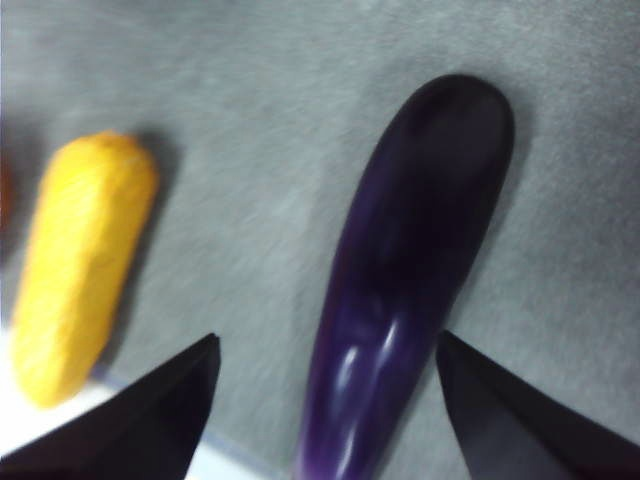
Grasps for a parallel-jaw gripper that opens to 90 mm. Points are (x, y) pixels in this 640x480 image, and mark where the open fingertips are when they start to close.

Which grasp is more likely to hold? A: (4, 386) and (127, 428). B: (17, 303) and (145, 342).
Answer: B

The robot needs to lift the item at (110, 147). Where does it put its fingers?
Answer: [[32, 232], [154, 323]]

